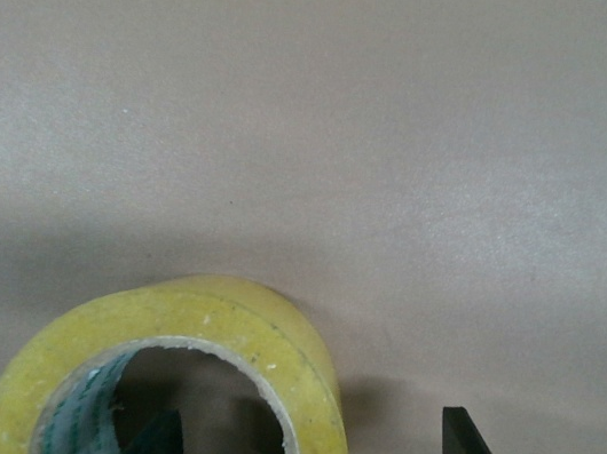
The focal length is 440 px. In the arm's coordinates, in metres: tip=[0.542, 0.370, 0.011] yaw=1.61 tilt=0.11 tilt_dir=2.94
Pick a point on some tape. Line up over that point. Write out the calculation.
Tape: pixel (45, 433)
Going straight down, the gripper lands at: (312, 416)
Error right in the picture ≈ -0.076 m
Error up in the picture ≈ 0.009 m (as if seen from straight overhead; perspective puts the point's pixel below the landing spot)
Picture right, in the arm's axes = (cos(yaw), sin(yaw)) = (cos(1.61), sin(1.61)) = (-0.039, 0.999)
Picture up, in the arm's axes = (-sin(yaw), cos(yaw)) = (-0.999, -0.039)
Move = error right × picture right + error up × picture up = -0.076 × (-0.039, 0.999) + 0.009 × (-0.999, -0.039) = (-0.006, -0.076) m
New position = tip + move = (0.542, 0.370) + (-0.006, -0.076) = (0.536, 0.294) m
Length of the move = √((-0.006)² + (-0.076)²) = 0.076 m
Lined up already (within 0.02 m)? 0.076 ≥ 0.02, so no
